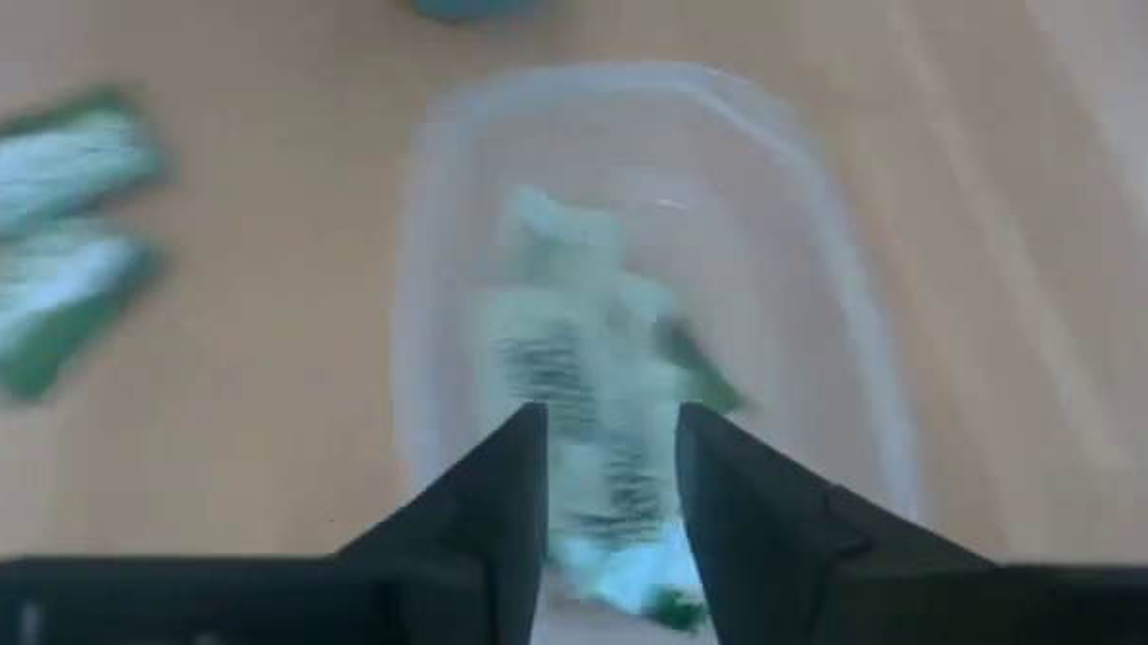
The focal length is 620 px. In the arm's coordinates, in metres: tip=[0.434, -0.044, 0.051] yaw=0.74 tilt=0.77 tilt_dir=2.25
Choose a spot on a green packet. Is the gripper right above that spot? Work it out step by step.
Green packet: pixel (70, 154)
Going straight down, the gripper lands at: (581, 497)
Offset right in the picture: about -0.150 m
Offset up in the picture: about 0.097 m
Picture right, in the arm's axes = (cos(yaw), sin(yaw)) = (cos(0.74), sin(0.74)) = (0.738, 0.674)
Picture up, in the arm's axes = (-sin(yaw), cos(yaw)) = (-0.674, 0.738)
Move = offset right * picture right + offset up * picture up = -0.150 * (0.738, 0.674) + 0.097 * (-0.674, 0.738) = (-0.176, -0.030) m
Goal = tip + move = (0.434, -0.044) + (-0.176, -0.030) = (0.258, -0.074) m
Distance to move = sqrt((-0.176)^2 + (-0.030)^2) = 0.179 m
Lined up (within 0.02 m)? 0.179 >= 0.02, so no
